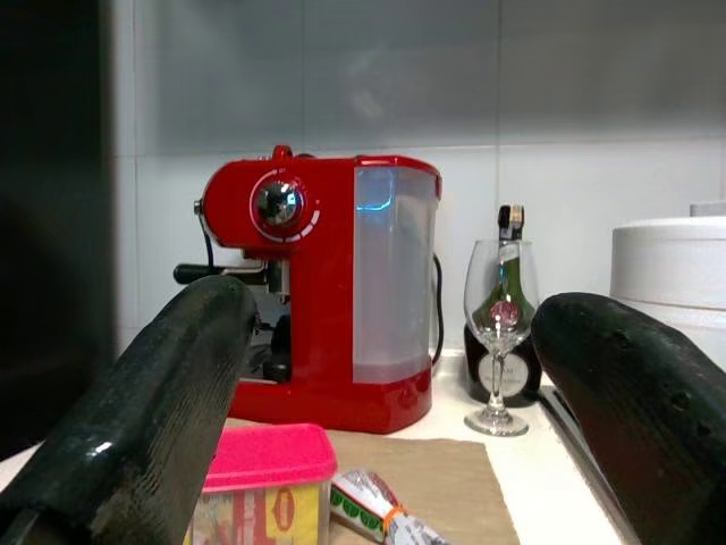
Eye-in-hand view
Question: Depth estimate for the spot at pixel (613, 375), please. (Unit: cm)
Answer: 7.5 cm

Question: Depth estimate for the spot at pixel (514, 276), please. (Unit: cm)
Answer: 48.0 cm

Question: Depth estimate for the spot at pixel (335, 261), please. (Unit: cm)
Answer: 45.4 cm

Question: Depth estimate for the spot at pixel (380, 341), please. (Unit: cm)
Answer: 45.7 cm

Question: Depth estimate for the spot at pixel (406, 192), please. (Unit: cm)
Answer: 45.6 cm

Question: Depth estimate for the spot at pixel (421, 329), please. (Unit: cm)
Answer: 48.8 cm

